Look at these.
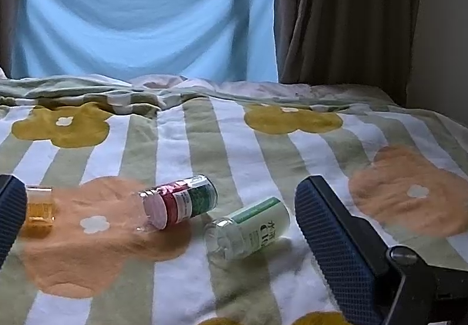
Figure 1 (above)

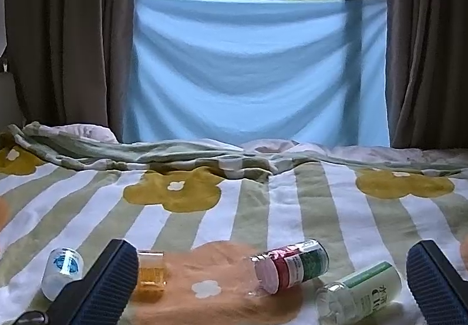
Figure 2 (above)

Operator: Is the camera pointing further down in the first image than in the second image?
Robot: Yes
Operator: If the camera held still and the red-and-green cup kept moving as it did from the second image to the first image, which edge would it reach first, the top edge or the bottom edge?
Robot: The top edge
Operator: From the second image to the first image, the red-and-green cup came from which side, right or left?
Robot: Right
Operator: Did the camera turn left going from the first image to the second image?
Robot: Yes
